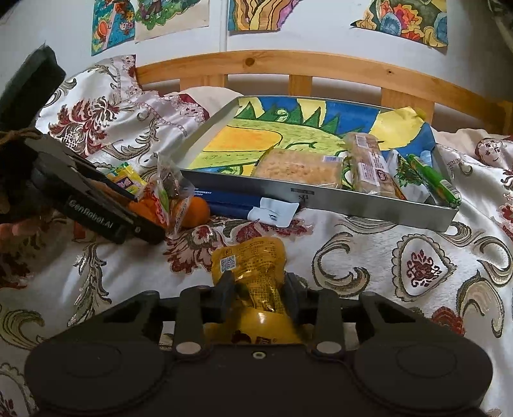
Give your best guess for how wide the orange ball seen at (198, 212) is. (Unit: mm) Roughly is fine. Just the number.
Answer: 22
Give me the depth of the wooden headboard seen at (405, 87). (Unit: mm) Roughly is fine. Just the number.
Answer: 345
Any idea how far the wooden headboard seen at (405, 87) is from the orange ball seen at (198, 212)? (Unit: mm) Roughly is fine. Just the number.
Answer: 437
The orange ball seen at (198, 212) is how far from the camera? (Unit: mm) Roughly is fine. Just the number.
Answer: 219
